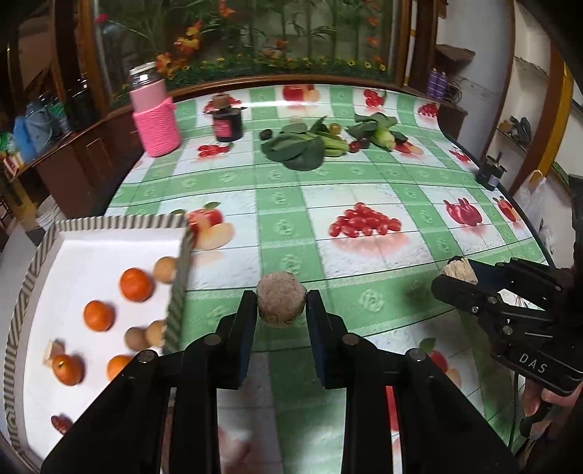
nearer of the round brown fruit at (281, 302) and the spot at (173, 211) - the round brown fruit at (281, 302)
camera range to the spot at (375, 183) - 30.3 cm
estimated depth of the dark jar at (228, 122) - 36.2 cm
camera depth of the white tray at (91, 223) - 20.2 cm
which nearer the tablecloth at (368, 197) vs the spot at (232, 403) - the spot at (232, 403)
range the round brown fruit at (281, 302) to the spot at (232, 403) - 10.0 cm
